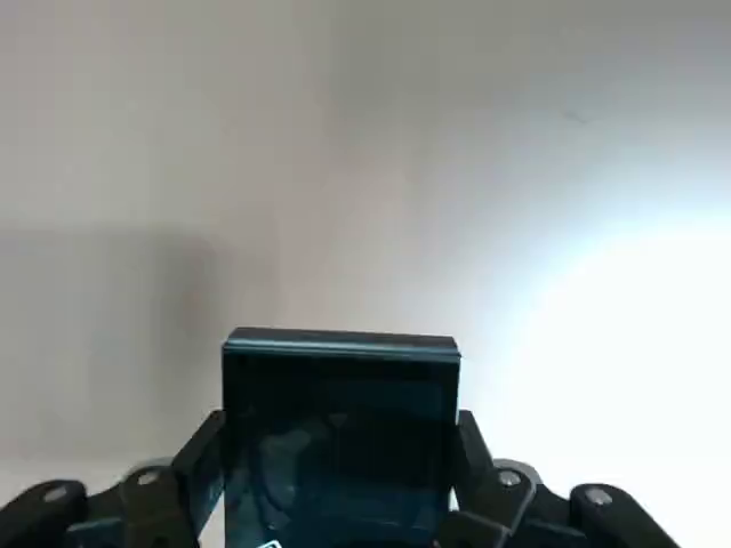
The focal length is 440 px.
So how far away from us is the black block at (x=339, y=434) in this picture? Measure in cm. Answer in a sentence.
Seen from the camera, the black block at (x=339, y=434) lies at a depth of 14.0 cm.
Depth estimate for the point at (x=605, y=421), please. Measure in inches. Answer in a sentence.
The point at (x=605, y=421) has a depth from the camera of 9.1 in.
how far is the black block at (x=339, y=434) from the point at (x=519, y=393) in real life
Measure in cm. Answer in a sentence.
Between the point at (x=519, y=393) and the black block at (x=339, y=434), the distance is 12.1 cm.
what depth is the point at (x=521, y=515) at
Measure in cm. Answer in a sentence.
The camera is separated from the point at (x=521, y=515) by 8.8 cm.
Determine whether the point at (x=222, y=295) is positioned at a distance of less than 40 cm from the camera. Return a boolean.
true
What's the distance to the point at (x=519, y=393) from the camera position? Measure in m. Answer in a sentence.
Looking through the camera, the point at (x=519, y=393) is about 0.224 m away.
